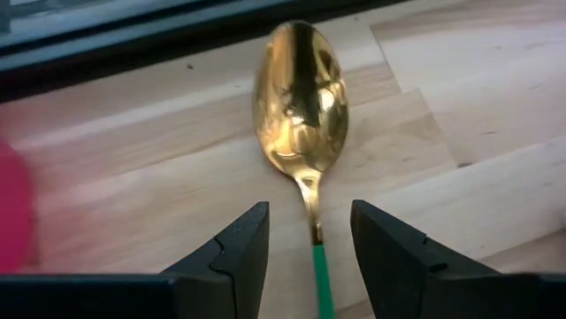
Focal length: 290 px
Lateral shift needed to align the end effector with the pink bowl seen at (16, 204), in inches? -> Left: 4.7 in
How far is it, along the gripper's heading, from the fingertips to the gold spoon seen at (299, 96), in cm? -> 2.1 cm
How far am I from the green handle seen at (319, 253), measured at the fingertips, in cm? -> 1.6 cm
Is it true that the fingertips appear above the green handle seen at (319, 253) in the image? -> Yes
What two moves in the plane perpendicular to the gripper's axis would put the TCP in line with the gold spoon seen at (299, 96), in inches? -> Left: 0.2 in / up: 1.6 in
